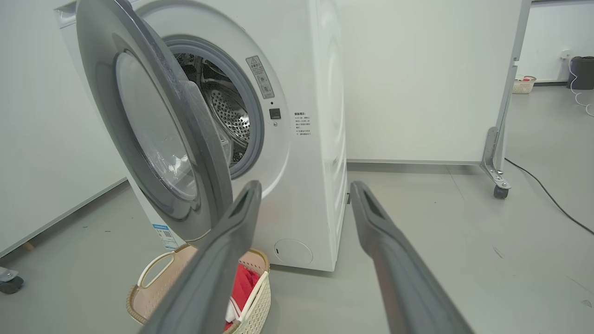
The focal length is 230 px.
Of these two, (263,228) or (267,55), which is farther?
(263,228)

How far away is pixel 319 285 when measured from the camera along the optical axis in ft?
1.993

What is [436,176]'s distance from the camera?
101.7 cm

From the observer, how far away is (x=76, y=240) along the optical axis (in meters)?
0.936

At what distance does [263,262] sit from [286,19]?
1.673 ft

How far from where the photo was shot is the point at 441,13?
2.535 feet

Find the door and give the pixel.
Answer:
(158, 134)

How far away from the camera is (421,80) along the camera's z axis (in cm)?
88.7

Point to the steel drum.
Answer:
(227,112)

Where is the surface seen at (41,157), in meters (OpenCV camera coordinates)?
(-0.904, -0.026, 0.777)

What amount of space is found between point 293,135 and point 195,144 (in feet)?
0.704

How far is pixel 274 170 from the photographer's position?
520mm

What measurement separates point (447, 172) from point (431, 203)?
11.42 inches

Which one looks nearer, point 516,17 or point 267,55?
point 267,55

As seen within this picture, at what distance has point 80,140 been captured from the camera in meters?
0.889

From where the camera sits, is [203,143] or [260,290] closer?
[203,143]

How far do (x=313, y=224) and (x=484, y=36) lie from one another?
895 mm

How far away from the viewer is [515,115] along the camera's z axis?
160.8 cm

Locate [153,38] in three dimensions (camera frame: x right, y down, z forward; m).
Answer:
(-0.151, -0.137, 0.241)
